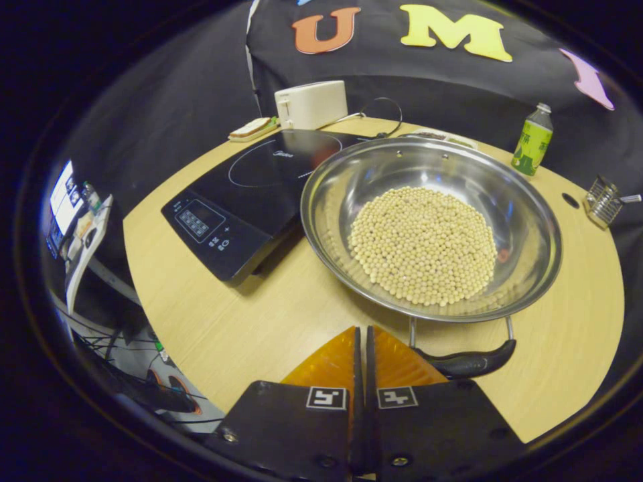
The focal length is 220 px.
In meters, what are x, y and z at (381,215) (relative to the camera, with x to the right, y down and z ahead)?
(0.071, -0.034, 0.246)

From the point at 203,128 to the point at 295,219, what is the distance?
0.834m

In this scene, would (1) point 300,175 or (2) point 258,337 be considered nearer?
(2) point 258,337

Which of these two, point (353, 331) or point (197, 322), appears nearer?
point (353, 331)

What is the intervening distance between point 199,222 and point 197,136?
2.399 ft

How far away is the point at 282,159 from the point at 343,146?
10.2 cm

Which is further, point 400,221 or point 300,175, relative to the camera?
point 300,175

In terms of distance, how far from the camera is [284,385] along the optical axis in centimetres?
6.9

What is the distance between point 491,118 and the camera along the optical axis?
0.391m

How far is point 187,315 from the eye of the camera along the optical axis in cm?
21.0

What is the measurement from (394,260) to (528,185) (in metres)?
0.216

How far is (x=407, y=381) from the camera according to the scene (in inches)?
2.77

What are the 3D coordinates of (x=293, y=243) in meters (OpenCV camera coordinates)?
(-0.034, 0.003, 0.257)

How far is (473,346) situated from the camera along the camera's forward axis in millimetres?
134

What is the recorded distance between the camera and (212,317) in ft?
0.673

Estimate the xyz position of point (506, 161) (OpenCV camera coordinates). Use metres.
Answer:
(0.430, -0.230, 0.336)

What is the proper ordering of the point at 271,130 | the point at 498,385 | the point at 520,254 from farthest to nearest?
the point at 271,130 → the point at 520,254 → the point at 498,385

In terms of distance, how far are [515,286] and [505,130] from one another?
2.078ft

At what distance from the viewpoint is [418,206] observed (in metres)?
0.246

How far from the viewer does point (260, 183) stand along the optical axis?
275 millimetres

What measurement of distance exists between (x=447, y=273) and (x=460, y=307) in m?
0.047

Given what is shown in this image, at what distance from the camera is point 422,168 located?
26.2cm

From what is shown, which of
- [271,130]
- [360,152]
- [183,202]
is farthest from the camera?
[271,130]
